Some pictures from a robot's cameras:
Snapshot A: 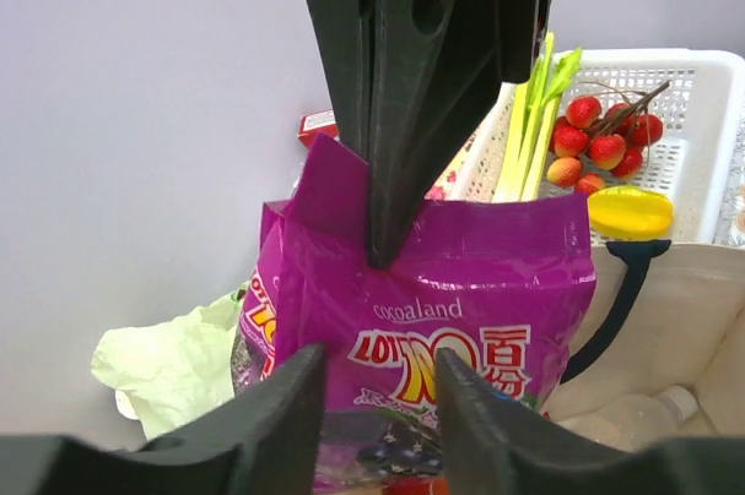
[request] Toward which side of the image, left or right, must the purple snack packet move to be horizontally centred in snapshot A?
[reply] left
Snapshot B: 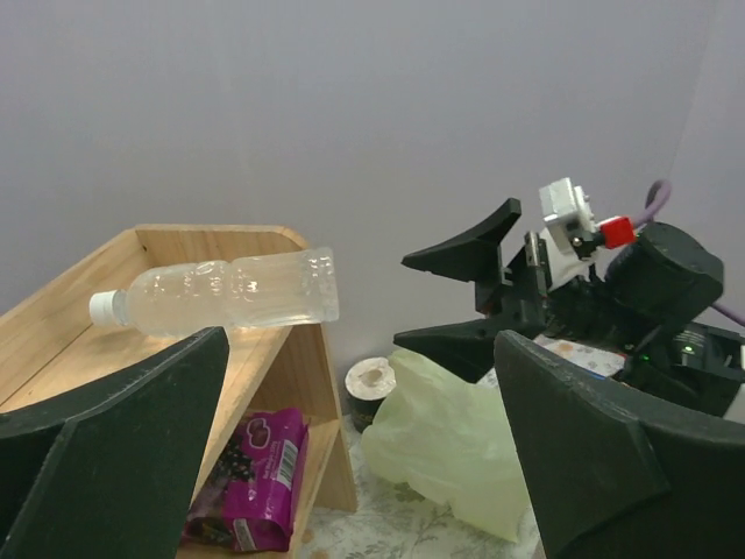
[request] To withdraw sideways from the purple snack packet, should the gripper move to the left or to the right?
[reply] right
